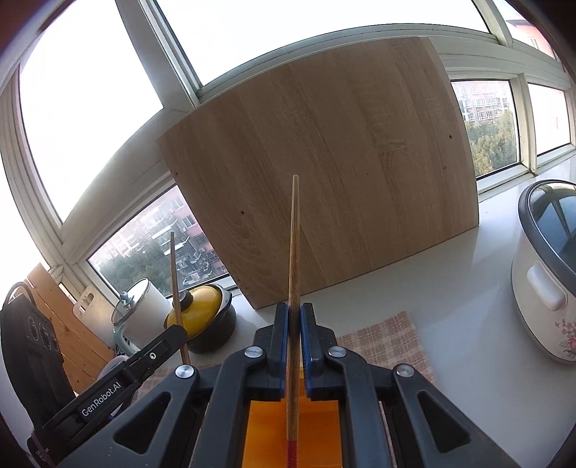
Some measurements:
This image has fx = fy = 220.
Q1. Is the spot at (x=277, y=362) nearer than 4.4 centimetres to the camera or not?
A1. No

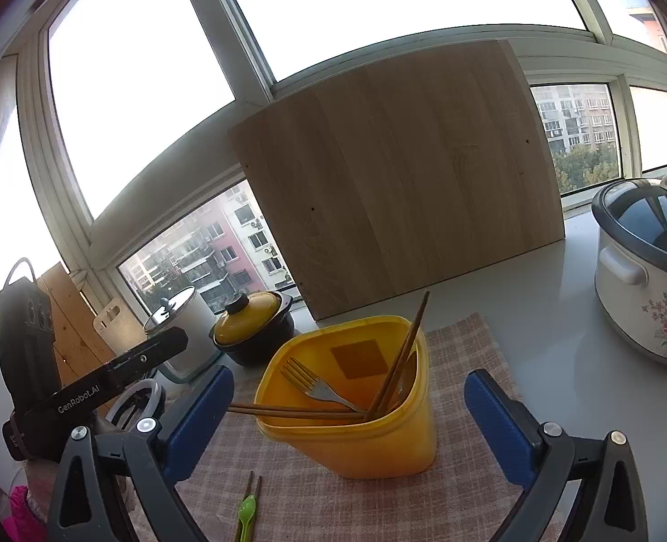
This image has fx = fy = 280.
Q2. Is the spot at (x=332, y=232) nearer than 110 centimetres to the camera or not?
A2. Yes

